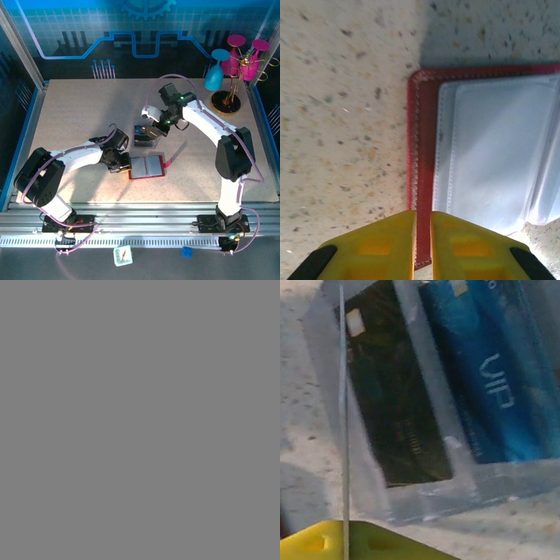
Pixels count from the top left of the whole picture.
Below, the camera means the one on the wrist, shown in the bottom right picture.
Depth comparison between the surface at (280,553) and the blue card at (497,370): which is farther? the blue card at (497,370)
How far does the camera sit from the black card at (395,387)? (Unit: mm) 183 millimeters
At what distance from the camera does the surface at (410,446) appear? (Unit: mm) 185 millimeters
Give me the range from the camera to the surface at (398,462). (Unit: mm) 191 millimeters
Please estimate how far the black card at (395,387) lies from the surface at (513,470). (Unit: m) 0.056 meters
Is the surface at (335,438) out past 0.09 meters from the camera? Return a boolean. true
